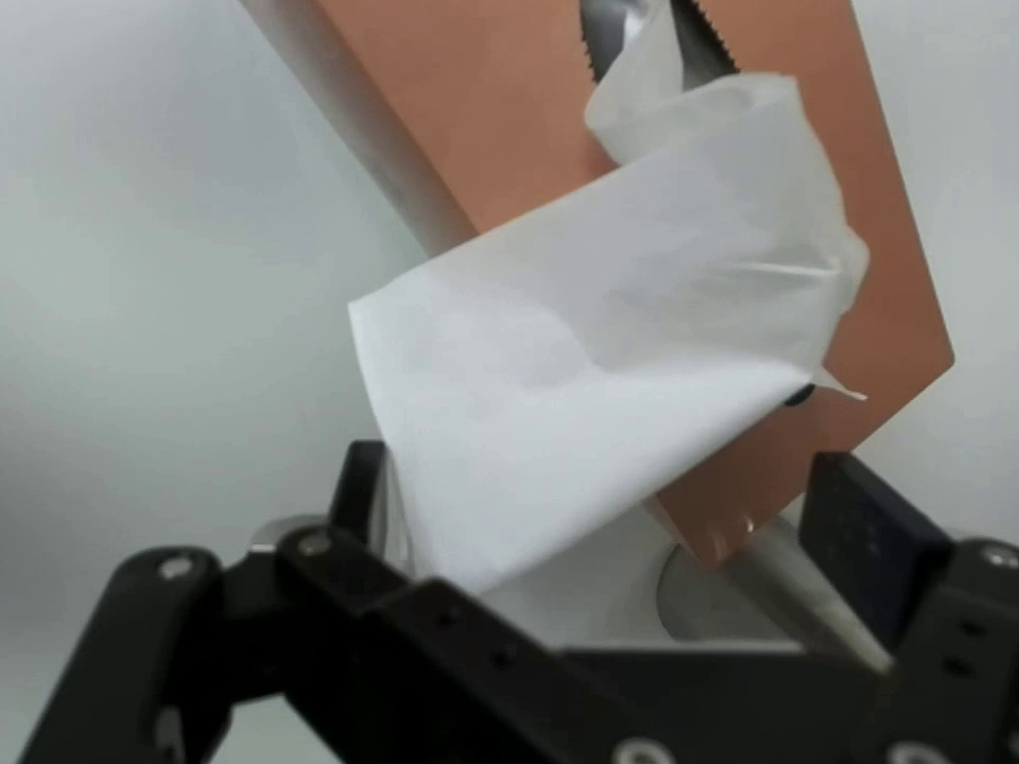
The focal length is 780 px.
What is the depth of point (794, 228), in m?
0.140
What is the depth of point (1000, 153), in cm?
41.4
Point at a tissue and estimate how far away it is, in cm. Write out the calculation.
Location: (597, 317)
Opposite edges: (371, 404), (830, 168)
Apparent size = √((830 - 371)² + (404 - 168)²) = 516 px
True size ≈ 9.4 cm
Depth = focal length × true size / apparent size = 780 × 9.4 / 516 = 14.2 cm
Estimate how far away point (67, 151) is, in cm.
26.0
